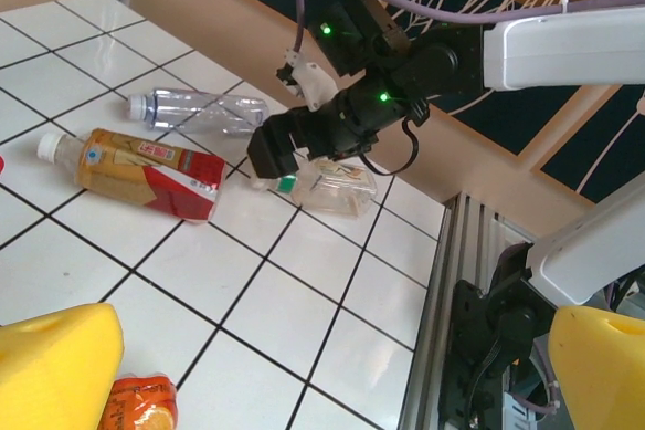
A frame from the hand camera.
the white cap located at 50,139 left-right relation to gripper ... left
fingertips to the white cap located at 50,139 along approach axis (centimetres) ... 33.3
